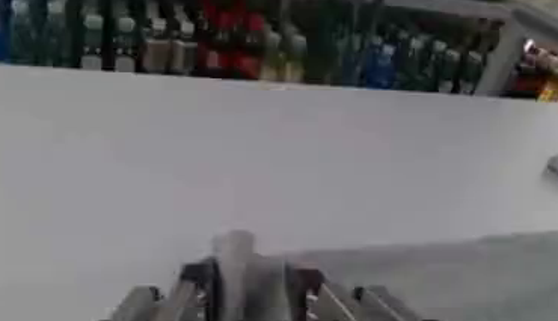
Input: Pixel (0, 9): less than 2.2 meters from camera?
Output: yes
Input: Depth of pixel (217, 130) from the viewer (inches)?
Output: approx. 13.9 inches
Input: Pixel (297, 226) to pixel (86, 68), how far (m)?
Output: approx. 0.946 meters
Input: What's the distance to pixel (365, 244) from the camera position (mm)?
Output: approx. 287 millimeters
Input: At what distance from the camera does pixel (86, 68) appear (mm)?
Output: approx. 1082 millimeters
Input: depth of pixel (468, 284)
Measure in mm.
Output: approx. 273 millimeters
